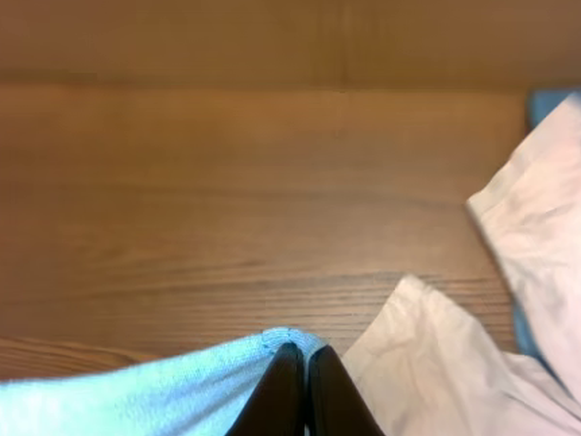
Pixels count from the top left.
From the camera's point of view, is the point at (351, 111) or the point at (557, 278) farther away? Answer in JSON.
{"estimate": "point at (351, 111)"}

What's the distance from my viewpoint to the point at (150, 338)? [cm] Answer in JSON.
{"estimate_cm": 52.6}

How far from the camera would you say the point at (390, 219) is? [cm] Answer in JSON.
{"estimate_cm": 52.8}

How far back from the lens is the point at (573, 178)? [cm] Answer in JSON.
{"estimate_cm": 46.7}

